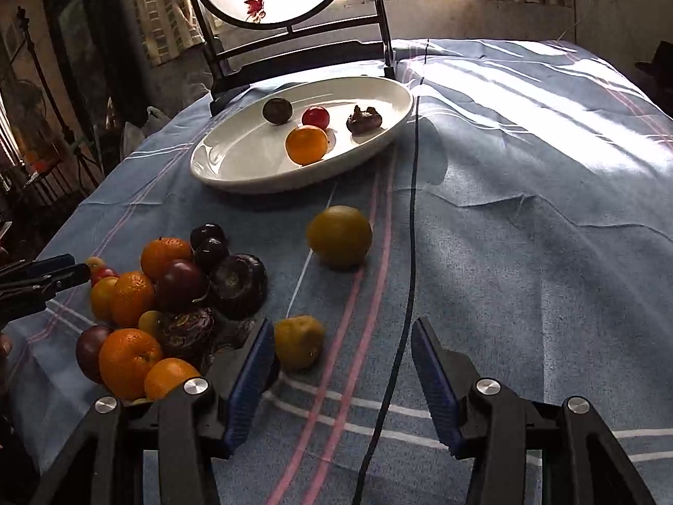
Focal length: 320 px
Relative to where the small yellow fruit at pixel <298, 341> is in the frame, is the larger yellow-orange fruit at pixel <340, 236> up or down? up
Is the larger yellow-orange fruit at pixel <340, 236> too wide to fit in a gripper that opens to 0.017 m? yes
